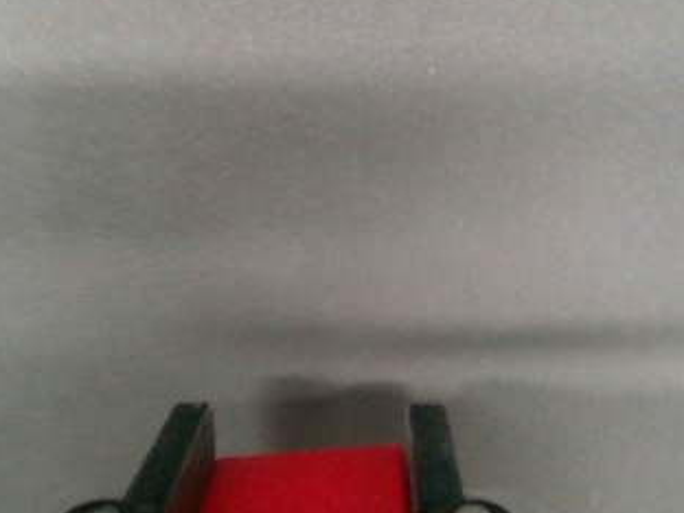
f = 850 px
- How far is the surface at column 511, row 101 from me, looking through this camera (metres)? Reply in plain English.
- The camera is separated from the surface at column 511, row 101 by 0.16 m.
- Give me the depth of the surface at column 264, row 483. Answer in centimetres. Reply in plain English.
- The estimated depth of the surface at column 264, row 483 from the camera is 15 cm.
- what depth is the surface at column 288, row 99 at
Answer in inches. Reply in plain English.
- The surface at column 288, row 99 appears at a camera distance of 6 in.
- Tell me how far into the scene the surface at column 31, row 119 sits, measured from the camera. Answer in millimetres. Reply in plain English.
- From where the picture was taken, the surface at column 31, row 119 is about 164 mm away.
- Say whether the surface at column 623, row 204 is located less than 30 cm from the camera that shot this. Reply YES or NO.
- YES
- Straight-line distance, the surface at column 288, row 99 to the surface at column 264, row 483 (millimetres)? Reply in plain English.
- A string stretched from the surface at column 288, row 99 to the surface at column 264, row 483 would measure 69 mm.
